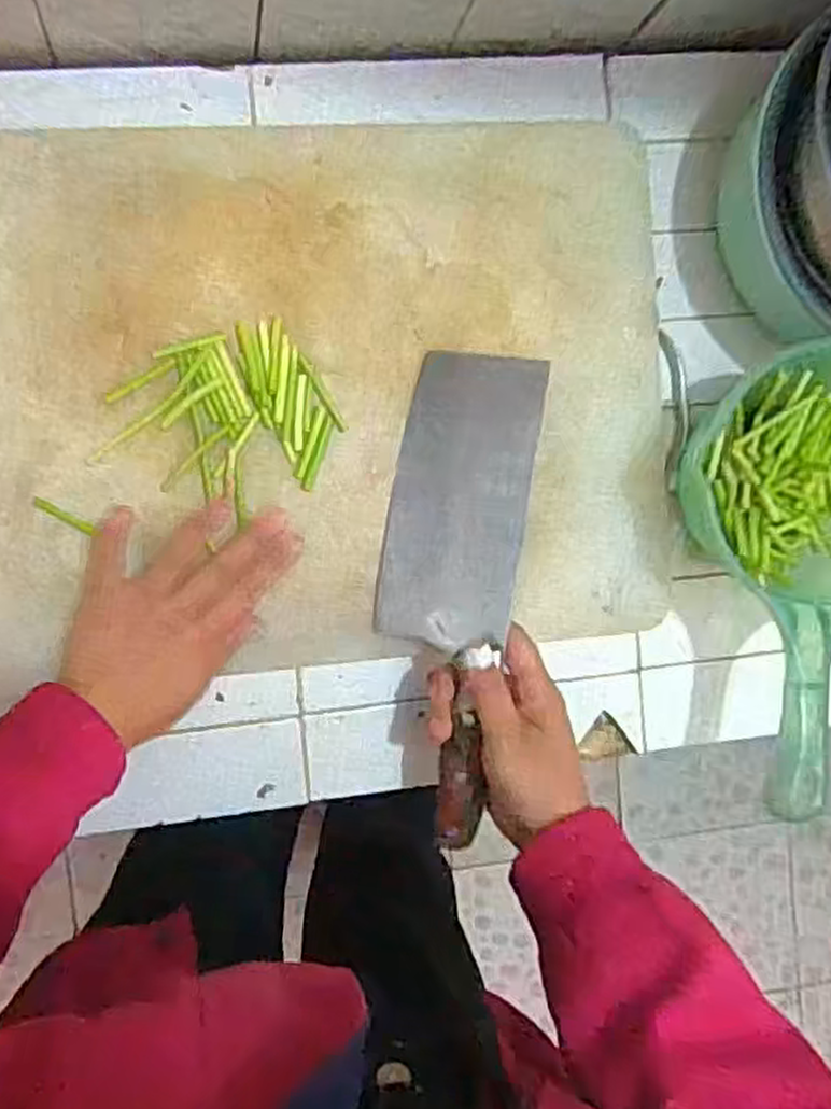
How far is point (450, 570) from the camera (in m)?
0.510
